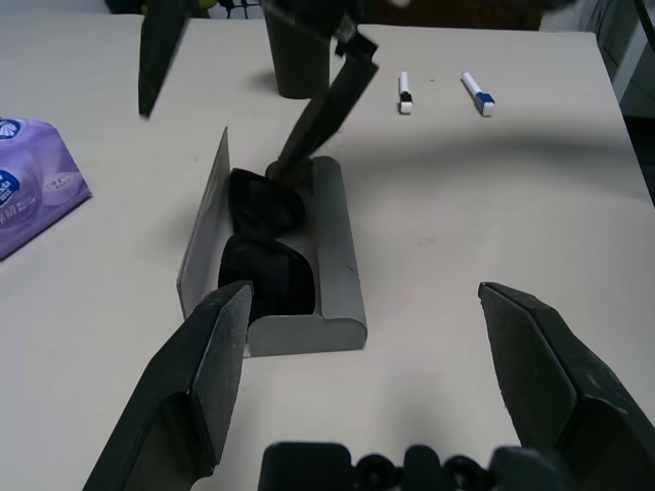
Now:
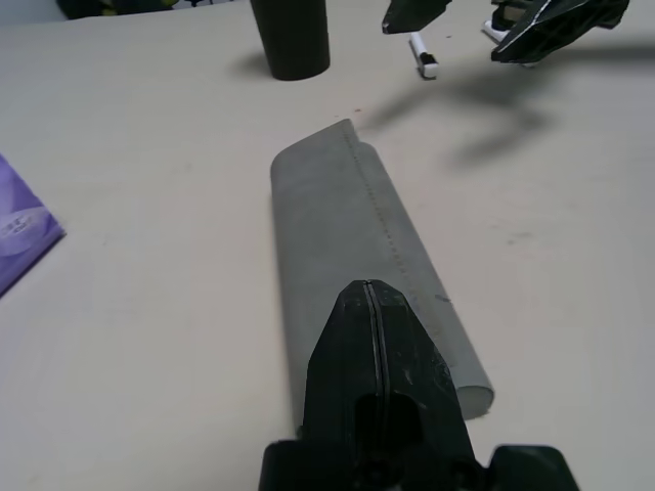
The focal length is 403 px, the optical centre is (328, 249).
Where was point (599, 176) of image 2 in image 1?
[504, 205]
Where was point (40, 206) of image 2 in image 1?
[77, 171]
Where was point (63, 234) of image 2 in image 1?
[90, 196]
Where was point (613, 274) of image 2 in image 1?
[485, 272]
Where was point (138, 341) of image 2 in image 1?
[139, 276]
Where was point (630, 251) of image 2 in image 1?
[504, 259]
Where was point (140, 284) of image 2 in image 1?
[145, 239]
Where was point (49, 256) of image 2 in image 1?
[77, 211]
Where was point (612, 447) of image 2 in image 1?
[440, 372]
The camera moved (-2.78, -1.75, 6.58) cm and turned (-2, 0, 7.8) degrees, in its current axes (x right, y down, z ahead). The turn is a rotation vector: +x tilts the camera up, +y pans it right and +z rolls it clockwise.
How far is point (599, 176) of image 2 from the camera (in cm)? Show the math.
Same point in image 1: (504, 205)
Lens distortion: small
With the camera's turn undone = (504, 205) rotated by (2, 0, -7.8) degrees = (496, 167)
Shift in x = 496 − 599 = -103 px
Pixels from centre = 496 − 328 = 168 px
Depth = (focal length × move right − pixels from centre × move ahead) ÷ shift = (403 × (-2.78) − 168 × 6.58) ÷ (-103) = (-1120.34 − 1105.44) ÷ (-103) = -2225.78 ÷ (-103) = 21.6 cm
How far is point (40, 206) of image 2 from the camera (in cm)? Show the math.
Same point in image 1: (77, 171)
Lens distortion: small
With the camera's turn undone = (77, 171) rotated by (2, 0, -7.8) degrees = (66, 191)
Shift in x = 66 − 40 = 26 px
Pixels from centre = 66 − 328 = -262 px
Depth = (focal length × move right − pixels from centre × move ahead) ÷ shift = (403 × (-2.78) − (-262) × 6.58) ÷ 26 = (-1120.34 − (-1723.96)) ÷ 26 = 603.62 ÷ 26 = 23.2 cm
